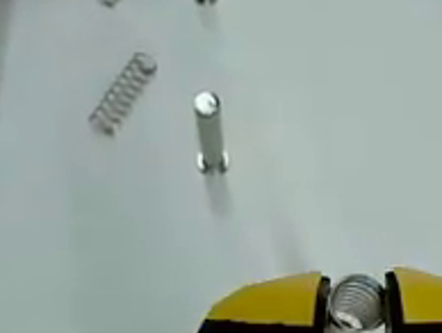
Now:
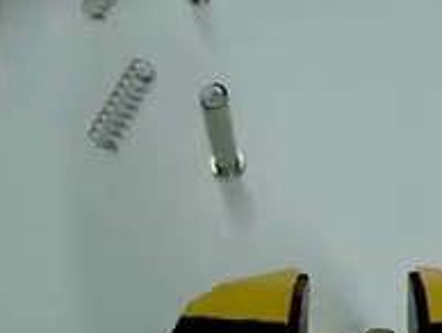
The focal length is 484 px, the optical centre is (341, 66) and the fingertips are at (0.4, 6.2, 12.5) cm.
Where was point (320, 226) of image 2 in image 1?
[295, 227]
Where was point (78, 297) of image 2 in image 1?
[68, 268]
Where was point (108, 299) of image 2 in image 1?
[95, 273]
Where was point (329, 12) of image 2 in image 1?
[328, 26]
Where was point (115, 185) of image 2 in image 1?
[110, 170]
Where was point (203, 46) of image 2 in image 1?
[206, 46]
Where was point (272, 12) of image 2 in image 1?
[273, 20]
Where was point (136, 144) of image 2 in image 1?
[132, 132]
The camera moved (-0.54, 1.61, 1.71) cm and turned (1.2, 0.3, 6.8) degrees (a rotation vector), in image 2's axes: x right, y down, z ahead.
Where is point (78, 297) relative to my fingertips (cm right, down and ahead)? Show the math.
Same point in image 1: (68, 268)
Lens distortion: too large to triangulate
Depth ≈ 17.4 cm
Right of the camera ≈ -11.7 cm
Down from the camera ≈ 10.3 cm
Offset = (right, down, depth) - fingertips = (-11.7, 10.3, 17.4) - (0.4, 6.2, 12.5) = (-12.1, 4.1, 4.9) cm
Between the fingers? no
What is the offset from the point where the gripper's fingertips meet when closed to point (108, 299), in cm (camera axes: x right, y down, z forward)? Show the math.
Same point in image 1: (95, 273)
Lens distortion: too large to triangulate
Depth ≈ 17.7 cm
Right of the camera ≈ -10.3 cm
Down from the camera ≈ 10.3 cm
Offset = (right, down, depth) - fingertips = (-10.3, 10.3, 17.7) - (0.4, 6.2, 12.5) = (-10.7, 4.1, 5.2) cm
Between the fingers? no
